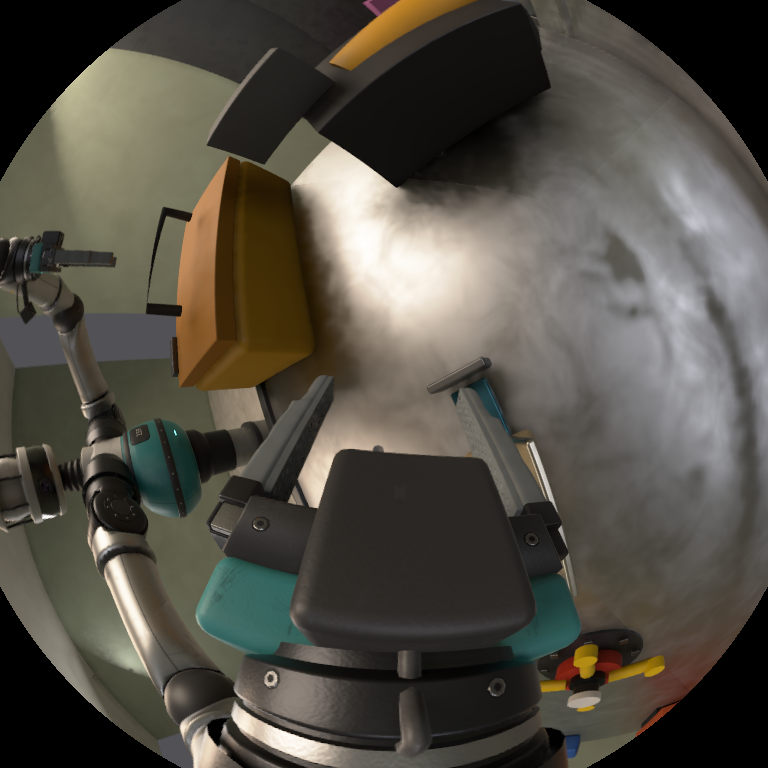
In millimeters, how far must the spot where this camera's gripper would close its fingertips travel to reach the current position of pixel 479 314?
120

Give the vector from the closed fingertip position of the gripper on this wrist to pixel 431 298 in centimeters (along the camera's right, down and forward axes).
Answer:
(3.9, -9.2, 8.1)

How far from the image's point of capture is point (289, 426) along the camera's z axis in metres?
0.108

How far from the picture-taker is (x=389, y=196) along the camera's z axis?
0.265 metres

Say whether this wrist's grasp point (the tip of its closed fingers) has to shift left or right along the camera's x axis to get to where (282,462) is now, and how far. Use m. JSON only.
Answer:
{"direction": "left", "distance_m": 0.045}

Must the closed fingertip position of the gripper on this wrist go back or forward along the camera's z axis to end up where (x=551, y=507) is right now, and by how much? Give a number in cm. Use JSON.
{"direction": "back", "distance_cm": 9.8}

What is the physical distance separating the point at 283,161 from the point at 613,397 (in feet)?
6.984

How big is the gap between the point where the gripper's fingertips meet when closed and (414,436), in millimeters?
116

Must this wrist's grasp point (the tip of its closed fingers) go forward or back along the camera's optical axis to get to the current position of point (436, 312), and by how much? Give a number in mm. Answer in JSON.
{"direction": "forward", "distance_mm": 79}

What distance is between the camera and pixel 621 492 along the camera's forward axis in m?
0.151

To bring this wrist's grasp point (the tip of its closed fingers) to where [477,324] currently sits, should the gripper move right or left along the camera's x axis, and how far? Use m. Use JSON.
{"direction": "right", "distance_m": 0.078}

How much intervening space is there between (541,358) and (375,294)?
18.9 cm

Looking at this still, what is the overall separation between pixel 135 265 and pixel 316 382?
2499mm

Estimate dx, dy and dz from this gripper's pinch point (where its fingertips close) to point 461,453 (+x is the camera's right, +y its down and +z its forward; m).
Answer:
(0.068, 0.062, 0.074)

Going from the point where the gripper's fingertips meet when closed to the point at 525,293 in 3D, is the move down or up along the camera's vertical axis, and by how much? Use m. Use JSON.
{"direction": "up", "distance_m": 0.086}

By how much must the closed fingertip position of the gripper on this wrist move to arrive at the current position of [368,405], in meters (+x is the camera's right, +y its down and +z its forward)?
(-0.026, 0.019, 0.134)

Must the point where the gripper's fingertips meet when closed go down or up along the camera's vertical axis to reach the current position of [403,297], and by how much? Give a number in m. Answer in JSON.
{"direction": "up", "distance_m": 0.098}

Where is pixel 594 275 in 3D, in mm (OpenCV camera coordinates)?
(180, -93, 159)

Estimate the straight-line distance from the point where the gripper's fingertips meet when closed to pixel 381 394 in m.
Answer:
0.124

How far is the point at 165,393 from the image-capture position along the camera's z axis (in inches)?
99.78
